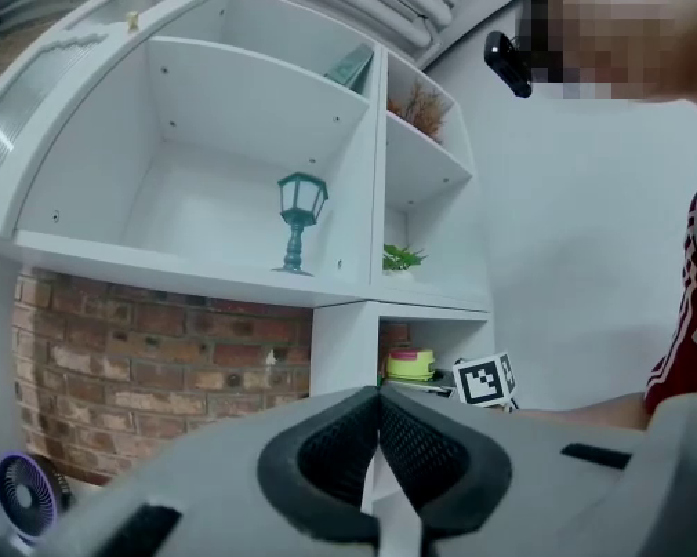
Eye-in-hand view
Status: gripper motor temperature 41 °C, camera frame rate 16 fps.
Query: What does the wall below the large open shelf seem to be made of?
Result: It seems to be made of reddish-brown bricks, or a covering that looks like them.
Query: Give me the range from the camera to the spot at 410,364. Answer in inches.
Result: 12.1
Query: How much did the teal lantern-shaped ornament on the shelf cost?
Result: I can't tell its price from the photo.
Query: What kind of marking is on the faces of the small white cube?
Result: The cube has black-and-white square patterns that look like coded tags.
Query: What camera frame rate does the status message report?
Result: 16 fps
